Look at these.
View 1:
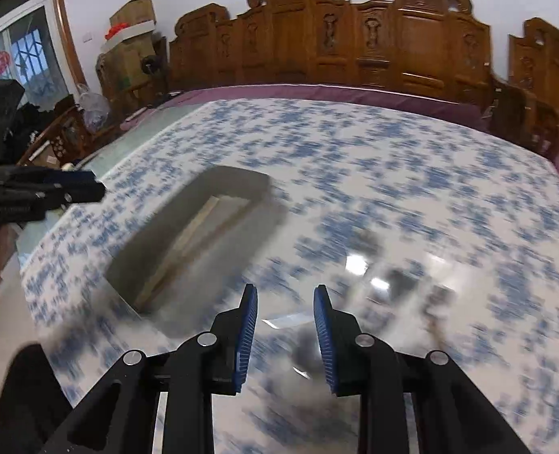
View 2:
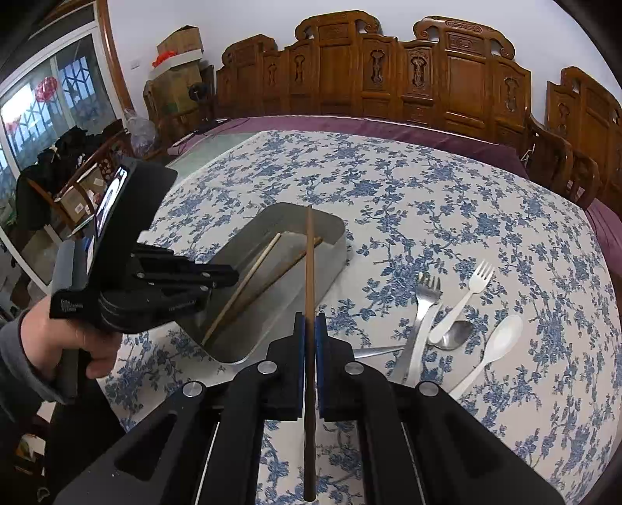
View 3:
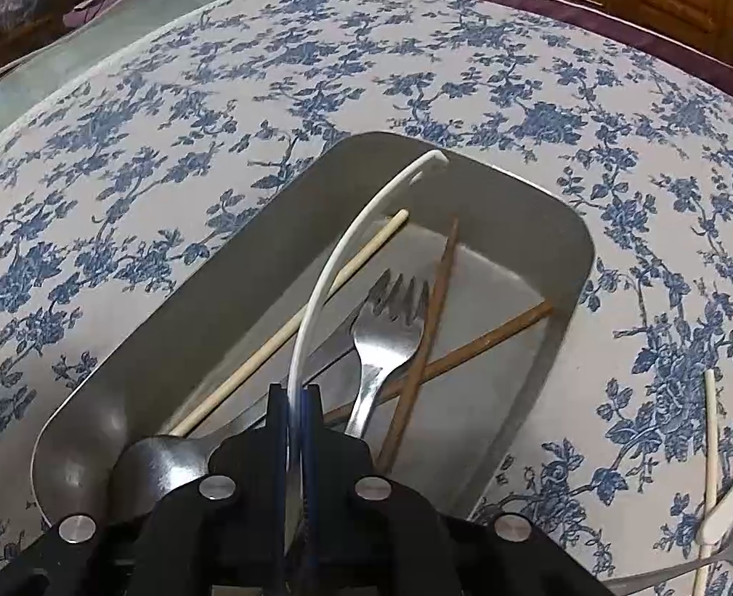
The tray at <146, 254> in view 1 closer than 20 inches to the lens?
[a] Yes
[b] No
a
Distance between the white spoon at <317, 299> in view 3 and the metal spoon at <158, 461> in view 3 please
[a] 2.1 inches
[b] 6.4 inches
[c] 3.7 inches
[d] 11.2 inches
c
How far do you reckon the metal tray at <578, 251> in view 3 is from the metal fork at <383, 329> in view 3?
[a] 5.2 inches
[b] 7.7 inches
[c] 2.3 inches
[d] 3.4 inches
d
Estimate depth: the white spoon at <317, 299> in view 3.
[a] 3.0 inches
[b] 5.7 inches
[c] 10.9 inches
b
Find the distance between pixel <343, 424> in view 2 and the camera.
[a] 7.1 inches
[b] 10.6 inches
a
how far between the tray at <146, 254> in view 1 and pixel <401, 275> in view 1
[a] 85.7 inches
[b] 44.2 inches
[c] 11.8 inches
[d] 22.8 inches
c
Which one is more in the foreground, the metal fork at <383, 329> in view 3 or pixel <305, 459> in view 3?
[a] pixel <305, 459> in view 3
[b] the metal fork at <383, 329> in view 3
a
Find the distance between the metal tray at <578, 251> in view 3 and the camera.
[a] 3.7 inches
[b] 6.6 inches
b
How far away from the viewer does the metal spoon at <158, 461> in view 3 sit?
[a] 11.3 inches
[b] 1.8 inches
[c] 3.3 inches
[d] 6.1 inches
d
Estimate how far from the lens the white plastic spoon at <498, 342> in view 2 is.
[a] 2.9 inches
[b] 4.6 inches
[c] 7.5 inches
c
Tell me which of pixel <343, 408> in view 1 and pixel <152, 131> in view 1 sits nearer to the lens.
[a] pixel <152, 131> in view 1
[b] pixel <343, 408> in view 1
b
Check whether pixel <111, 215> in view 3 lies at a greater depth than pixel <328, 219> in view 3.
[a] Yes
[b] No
a
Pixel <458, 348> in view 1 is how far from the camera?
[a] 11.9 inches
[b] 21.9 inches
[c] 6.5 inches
c
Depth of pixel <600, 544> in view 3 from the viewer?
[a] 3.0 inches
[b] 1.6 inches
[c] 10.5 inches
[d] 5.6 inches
d
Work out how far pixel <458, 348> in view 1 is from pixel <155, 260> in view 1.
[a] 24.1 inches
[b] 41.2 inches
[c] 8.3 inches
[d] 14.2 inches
d
